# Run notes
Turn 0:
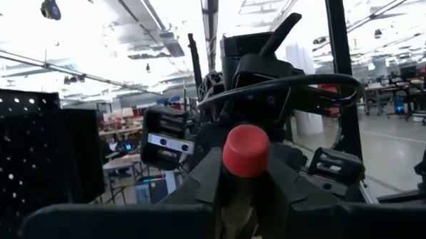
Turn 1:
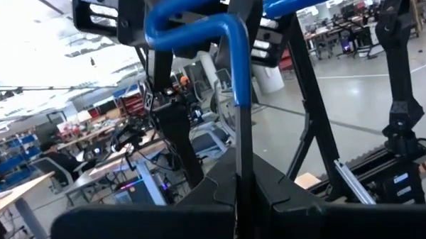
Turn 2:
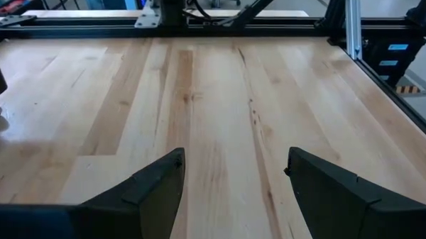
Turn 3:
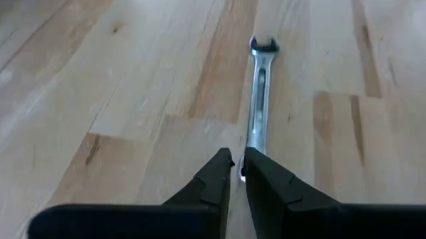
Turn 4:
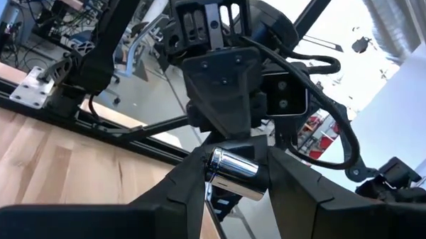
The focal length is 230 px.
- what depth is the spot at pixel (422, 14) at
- 288 centimeters
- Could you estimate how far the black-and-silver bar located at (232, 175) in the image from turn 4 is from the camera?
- 10 centimeters
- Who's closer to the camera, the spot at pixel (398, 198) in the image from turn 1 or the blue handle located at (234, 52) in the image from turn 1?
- the blue handle located at (234, 52) in the image from turn 1
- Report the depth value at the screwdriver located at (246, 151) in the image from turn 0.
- 7 centimeters
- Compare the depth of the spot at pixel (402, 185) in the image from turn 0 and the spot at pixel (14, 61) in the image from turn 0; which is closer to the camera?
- the spot at pixel (402, 185) in the image from turn 0
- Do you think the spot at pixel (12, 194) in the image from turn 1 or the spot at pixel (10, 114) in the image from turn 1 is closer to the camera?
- the spot at pixel (12, 194) in the image from turn 1
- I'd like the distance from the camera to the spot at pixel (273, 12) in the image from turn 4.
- 24 centimeters
